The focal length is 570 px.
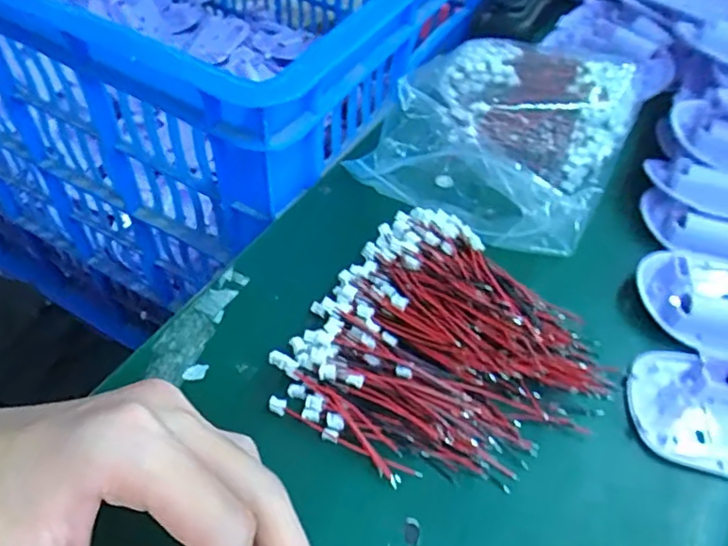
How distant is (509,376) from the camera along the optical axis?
251 millimetres

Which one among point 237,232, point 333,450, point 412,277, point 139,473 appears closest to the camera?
point 139,473

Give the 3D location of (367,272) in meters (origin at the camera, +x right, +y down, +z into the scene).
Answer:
(0.002, 0.000, 0.278)

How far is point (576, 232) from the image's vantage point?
314mm

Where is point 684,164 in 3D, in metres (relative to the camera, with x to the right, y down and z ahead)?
(0.178, -0.060, 0.318)

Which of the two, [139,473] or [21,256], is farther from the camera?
[21,256]

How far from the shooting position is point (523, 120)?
33.9cm

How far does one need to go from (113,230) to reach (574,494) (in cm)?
40.6

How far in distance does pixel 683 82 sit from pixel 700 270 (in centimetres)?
15.2

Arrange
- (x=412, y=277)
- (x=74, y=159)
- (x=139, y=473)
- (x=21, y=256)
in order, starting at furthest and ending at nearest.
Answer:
1. (x=21, y=256)
2. (x=74, y=159)
3. (x=412, y=277)
4. (x=139, y=473)

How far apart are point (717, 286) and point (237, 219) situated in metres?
0.278

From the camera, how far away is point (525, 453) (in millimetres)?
244

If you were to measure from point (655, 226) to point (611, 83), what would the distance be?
9.6 centimetres

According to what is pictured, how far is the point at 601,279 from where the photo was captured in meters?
0.303

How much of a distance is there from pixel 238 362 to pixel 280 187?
4.64 inches

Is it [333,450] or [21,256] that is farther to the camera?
[21,256]

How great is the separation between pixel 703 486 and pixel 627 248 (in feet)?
0.418

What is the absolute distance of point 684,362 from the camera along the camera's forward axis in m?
0.268

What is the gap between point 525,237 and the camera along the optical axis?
0.310m

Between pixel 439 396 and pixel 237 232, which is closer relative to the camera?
pixel 439 396

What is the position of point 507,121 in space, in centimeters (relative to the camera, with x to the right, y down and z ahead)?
(8.4, -8.9, 33.8)

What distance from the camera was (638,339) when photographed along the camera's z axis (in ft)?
0.920

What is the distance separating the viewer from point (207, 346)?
0.273 meters
